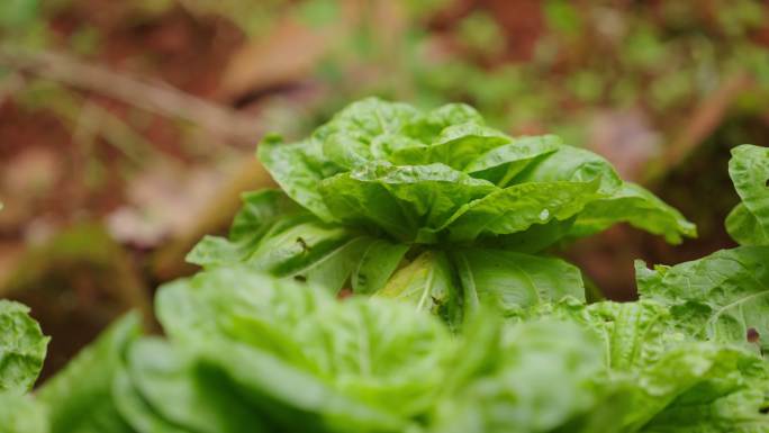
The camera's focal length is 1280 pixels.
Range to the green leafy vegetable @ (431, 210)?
67.5cm

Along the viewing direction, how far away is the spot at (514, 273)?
68.4cm

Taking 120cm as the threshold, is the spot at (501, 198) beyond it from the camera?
No

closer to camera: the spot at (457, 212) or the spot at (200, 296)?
The spot at (200, 296)

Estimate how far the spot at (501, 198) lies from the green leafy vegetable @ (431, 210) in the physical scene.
4.4cm

